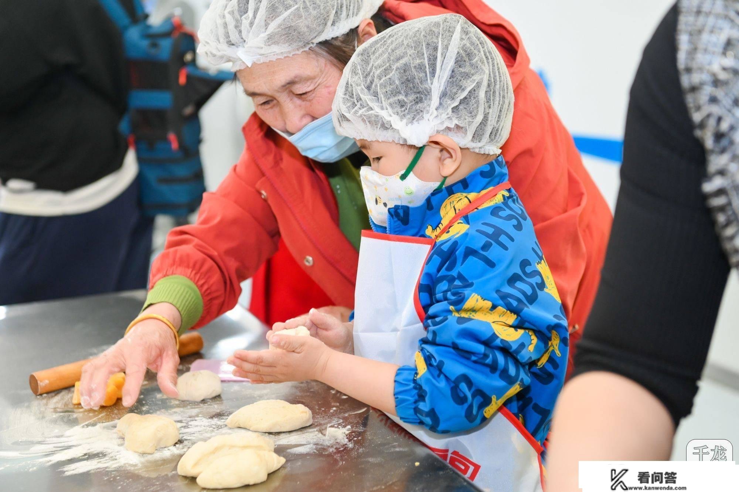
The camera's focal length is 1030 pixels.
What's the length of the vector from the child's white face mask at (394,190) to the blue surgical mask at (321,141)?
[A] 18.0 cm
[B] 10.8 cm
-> [A] 18.0 cm
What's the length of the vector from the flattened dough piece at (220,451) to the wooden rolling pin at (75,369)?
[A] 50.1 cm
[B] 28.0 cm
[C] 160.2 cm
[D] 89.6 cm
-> [B] 28.0 cm
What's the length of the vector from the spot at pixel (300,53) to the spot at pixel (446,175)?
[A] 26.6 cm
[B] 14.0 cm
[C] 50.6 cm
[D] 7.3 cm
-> [A] 26.6 cm
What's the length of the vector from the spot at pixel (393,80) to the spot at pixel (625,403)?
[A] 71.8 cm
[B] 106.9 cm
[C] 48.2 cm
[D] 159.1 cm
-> [C] 48.2 cm
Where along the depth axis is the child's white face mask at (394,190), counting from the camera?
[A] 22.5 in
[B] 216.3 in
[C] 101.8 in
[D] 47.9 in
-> [D] 47.9 in
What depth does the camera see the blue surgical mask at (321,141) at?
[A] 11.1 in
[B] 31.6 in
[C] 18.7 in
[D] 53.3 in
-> [D] 53.3 in
